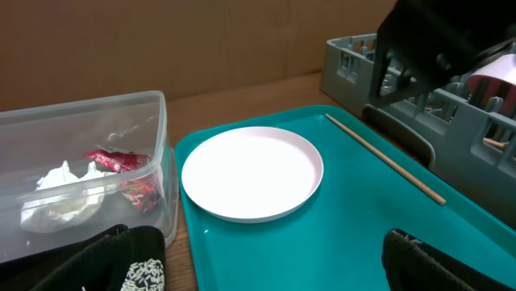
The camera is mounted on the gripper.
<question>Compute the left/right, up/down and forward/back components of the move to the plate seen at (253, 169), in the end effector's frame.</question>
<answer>7 millimeters to the left; 119 millimeters down; 247 millimeters forward</answer>
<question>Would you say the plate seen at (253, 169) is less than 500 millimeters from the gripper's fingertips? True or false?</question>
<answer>true</answer>
